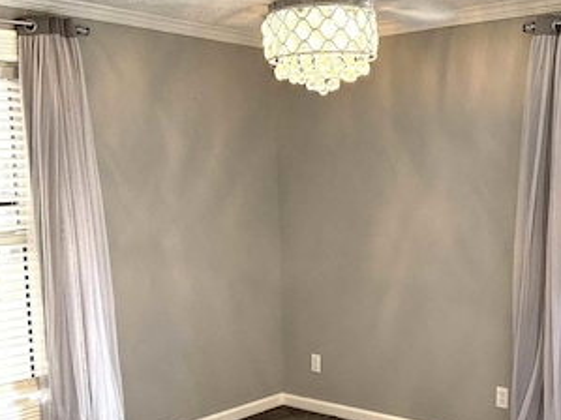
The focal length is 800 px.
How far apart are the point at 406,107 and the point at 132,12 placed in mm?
1554

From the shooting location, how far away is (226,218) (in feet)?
16.2

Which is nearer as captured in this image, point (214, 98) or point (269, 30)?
point (269, 30)

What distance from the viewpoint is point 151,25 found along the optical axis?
14.7 feet

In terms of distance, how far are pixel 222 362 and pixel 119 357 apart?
0.77 m

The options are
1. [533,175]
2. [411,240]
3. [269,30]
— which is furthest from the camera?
[411,240]

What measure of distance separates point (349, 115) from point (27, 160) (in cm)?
186

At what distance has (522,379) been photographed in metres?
3.98

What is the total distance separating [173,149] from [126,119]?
34 centimetres

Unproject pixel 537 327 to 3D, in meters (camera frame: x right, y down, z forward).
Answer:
(1.30, 0.59, 3.92)

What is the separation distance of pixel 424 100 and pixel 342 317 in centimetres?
144

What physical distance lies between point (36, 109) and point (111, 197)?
64 centimetres

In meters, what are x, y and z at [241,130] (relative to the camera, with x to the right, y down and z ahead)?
(-0.23, -0.48, 5.02)

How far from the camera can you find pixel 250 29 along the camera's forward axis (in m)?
4.79

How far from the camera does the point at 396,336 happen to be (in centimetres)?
470

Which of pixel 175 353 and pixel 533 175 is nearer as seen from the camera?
pixel 533 175

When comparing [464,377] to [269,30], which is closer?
[269,30]

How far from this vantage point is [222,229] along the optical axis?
492 cm

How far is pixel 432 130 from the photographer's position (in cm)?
446

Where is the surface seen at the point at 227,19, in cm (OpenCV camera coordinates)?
(-28, -103, 453)

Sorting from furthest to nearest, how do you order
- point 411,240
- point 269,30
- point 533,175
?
point 411,240 → point 533,175 → point 269,30

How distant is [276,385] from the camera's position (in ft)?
17.3

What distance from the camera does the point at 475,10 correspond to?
13.6 ft
